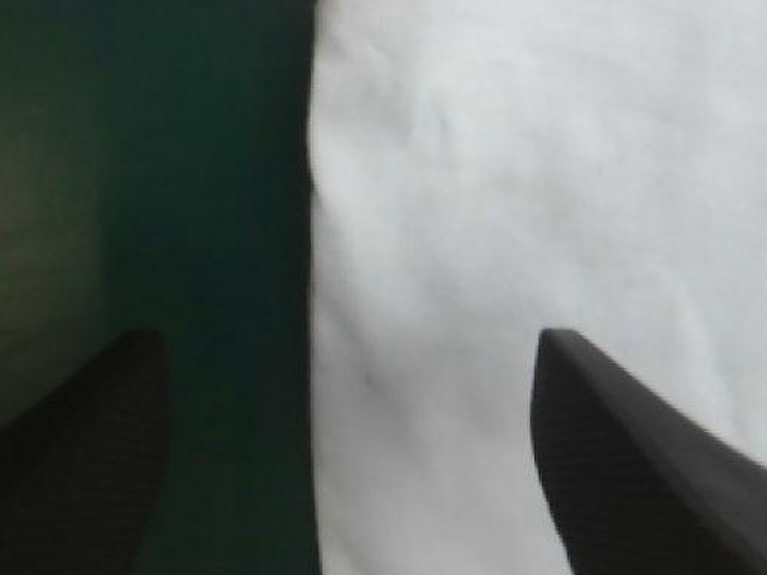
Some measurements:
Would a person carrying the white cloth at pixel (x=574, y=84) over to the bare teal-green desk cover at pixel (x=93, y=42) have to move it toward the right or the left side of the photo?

Left.

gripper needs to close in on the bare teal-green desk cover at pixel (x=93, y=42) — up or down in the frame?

Up.

